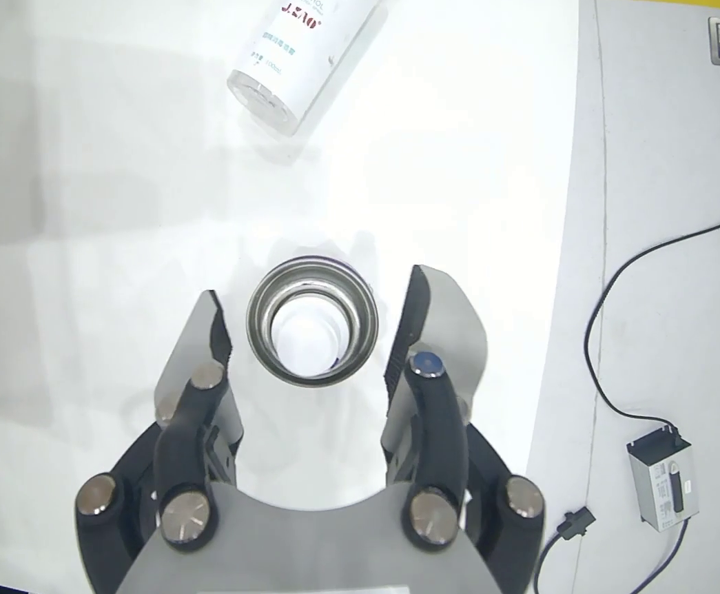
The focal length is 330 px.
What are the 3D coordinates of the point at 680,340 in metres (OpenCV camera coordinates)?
(0.786, 0.111, 0.849)

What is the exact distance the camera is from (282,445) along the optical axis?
0.688 ft

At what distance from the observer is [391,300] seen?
198 mm

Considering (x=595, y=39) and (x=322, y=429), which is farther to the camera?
(x=595, y=39)

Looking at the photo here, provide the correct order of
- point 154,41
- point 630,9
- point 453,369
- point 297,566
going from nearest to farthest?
point 297,566
point 453,369
point 154,41
point 630,9

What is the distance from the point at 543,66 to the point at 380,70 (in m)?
0.092

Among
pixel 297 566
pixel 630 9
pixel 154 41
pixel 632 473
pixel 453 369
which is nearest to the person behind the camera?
pixel 297 566

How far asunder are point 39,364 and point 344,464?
0.207 meters

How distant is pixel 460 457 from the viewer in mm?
73

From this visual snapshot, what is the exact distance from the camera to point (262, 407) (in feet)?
0.673

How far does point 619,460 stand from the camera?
90.6cm

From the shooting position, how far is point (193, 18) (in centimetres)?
16.0

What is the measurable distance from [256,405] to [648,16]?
1151 mm

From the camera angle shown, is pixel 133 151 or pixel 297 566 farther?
pixel 133 151

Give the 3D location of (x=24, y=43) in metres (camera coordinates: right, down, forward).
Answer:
(-0.198, -0.149, 0.152)

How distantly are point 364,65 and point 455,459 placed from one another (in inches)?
7.47

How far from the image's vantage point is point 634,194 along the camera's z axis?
77.7cm

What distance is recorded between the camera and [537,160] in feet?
0.620

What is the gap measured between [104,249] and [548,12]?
0.293m

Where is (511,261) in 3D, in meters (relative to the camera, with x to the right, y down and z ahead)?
(0.086, -0.019, 0.198)

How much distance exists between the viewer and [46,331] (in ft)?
0.618

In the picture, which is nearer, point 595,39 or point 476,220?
point 476,220

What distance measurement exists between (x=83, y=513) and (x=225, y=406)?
3.5 cm
